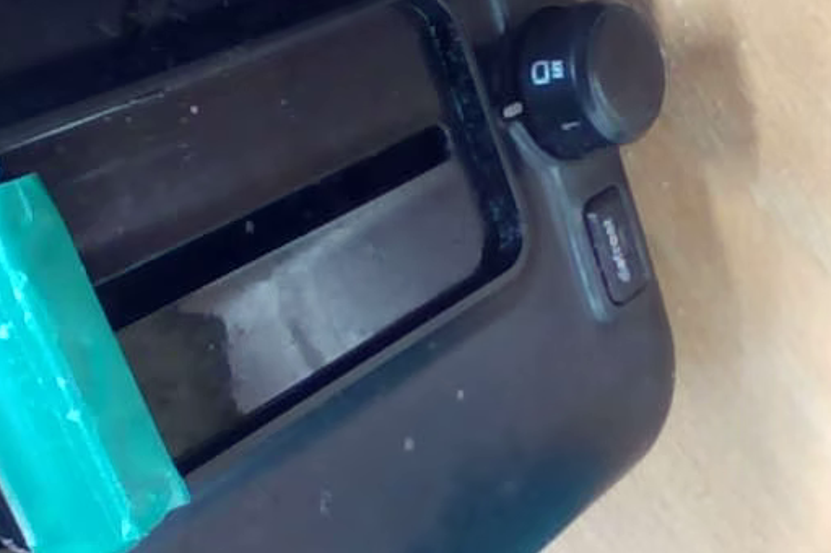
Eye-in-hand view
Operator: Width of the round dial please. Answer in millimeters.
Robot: About 37 millimeters
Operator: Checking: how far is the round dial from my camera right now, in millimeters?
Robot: About 263 millimeters
